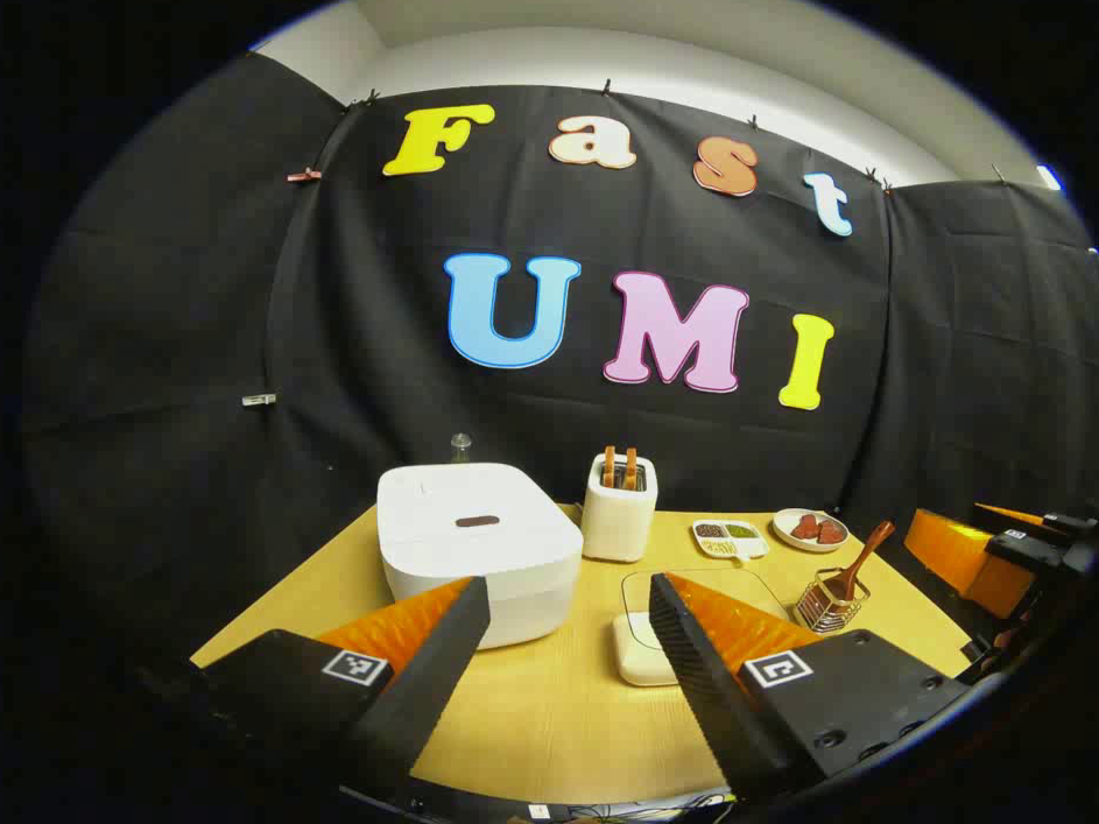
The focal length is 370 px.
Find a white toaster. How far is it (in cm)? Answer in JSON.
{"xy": [619, 506], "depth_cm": 60.8}
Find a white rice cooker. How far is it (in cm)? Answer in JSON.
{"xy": [476, 543], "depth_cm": 35.7}
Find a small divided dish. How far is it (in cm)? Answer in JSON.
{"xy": [728, 535], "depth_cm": 69.6}
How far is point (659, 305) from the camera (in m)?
0.849
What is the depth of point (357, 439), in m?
0.865
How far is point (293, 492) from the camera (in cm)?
80.5
